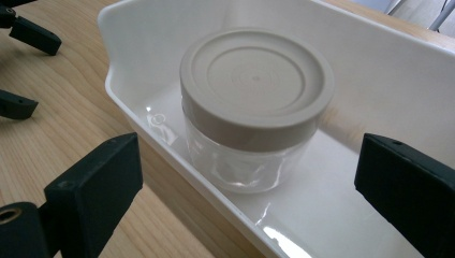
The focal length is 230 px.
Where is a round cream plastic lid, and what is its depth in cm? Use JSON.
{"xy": [257, 77], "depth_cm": 12.5}
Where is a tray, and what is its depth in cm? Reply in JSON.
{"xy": [311, 218], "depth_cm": 16.3}
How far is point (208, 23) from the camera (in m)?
0.217
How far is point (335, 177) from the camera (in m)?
0.181
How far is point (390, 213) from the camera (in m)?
0.078
